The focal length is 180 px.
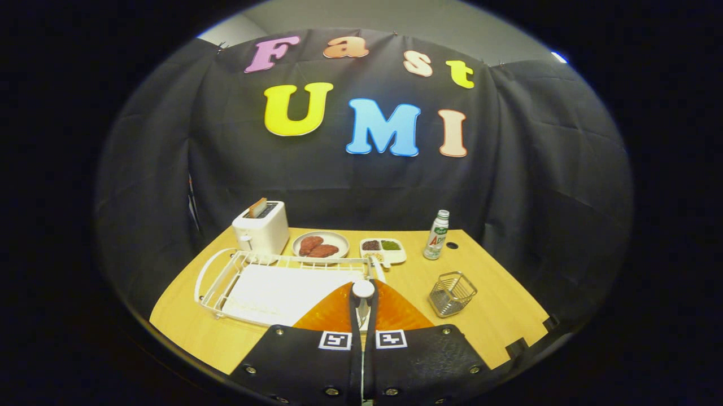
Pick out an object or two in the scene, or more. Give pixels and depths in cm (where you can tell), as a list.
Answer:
- white wire dish rack [226, 276]
- white plastic spoon [363, 289]
- wooden desk [497, 304]: 34.1 cm
- silver wire mesh basket [452, 294]
- white toaster [261, 230]: 42.8 cm

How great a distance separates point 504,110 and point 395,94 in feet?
2.319

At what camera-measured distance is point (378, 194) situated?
0.869m

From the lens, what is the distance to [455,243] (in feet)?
2.333

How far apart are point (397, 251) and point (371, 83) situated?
858 millimetres

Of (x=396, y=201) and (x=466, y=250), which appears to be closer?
(x=466, y=250)

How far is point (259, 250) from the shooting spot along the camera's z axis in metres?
0.442

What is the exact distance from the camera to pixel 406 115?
0.768m

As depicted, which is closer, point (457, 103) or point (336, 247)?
point (336, 247)

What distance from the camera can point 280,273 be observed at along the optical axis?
1.455 ft

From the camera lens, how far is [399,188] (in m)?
0.880

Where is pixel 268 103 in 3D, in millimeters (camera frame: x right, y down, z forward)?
(-437, -549, 606)

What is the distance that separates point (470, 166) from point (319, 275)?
971 millimetres

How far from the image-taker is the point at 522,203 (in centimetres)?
71.3

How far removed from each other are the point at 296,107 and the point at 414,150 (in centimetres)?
59.8

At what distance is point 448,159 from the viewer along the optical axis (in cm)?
88.1

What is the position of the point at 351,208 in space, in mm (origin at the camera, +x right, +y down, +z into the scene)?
(-71, -11, 862)

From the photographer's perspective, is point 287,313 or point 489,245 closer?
point 287,313
